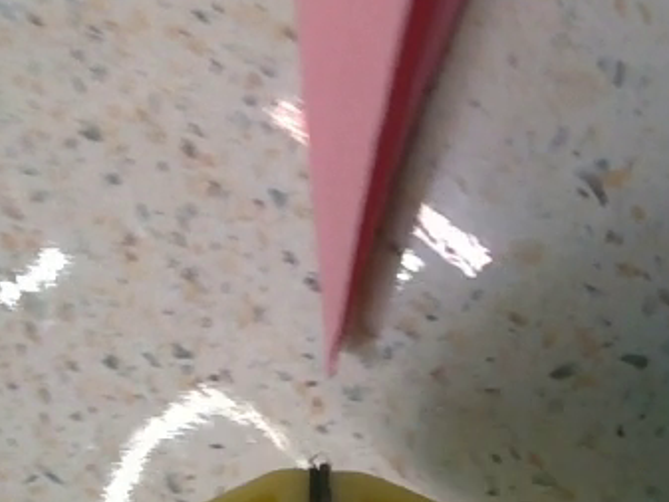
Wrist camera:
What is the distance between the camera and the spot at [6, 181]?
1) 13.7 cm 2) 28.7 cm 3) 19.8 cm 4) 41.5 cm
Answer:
1) 13.7 cm
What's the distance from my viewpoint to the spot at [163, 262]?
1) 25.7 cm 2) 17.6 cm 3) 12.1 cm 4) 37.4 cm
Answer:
3) 12.1 cm
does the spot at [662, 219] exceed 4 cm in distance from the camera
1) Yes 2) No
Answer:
1) Yes
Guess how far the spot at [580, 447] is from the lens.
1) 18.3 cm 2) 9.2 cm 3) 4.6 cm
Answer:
2) 9.2 cm
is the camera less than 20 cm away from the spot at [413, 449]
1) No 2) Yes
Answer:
2) Yes
